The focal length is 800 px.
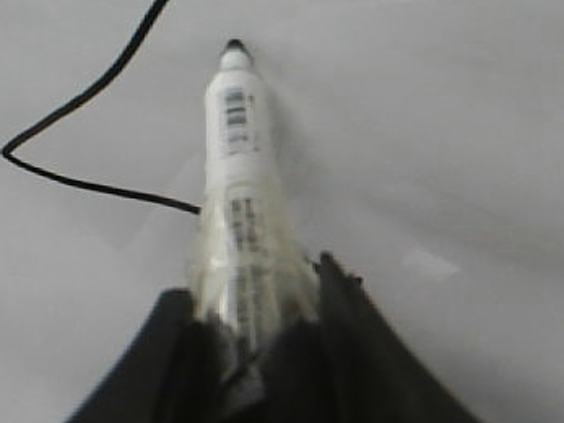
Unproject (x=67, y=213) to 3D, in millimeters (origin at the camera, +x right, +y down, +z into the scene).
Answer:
(-70, 1, 260)

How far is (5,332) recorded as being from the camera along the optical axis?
1.018 feet

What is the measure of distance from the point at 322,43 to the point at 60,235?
12.4 cm

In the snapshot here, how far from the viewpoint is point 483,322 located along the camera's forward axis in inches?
8.22

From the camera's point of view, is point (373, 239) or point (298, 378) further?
point (373, 239)

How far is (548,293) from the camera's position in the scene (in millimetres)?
196

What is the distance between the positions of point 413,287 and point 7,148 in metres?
0.136

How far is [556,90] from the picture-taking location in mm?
169

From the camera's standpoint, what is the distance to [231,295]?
10.9cm

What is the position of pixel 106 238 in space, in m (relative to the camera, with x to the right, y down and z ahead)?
(-0.056, 0.009, 0.257)

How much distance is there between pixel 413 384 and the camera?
0.084 metres

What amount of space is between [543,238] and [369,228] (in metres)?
0.043

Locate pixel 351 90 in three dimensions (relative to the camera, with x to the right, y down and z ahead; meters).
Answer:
(0.017, -0.029, 0.191)

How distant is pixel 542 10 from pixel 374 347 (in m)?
0.099

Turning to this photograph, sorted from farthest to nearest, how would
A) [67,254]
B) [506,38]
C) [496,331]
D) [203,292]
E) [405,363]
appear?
[67,254] → [496,331] → [506,38] → [203,292] → [405,363]

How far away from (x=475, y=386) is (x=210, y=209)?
0.117m

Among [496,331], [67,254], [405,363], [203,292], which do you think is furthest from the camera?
[67,254]

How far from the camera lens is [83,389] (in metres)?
0.307

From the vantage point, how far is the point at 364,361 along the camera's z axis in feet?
0.293

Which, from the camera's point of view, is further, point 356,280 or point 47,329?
point 47,329

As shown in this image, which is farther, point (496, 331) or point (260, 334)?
point (496, 331)

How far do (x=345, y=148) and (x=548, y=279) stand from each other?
56mm

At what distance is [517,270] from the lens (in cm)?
19.7
